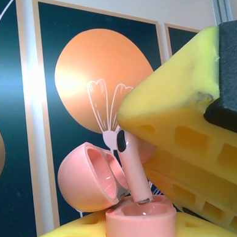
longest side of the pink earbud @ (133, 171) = 24 mm
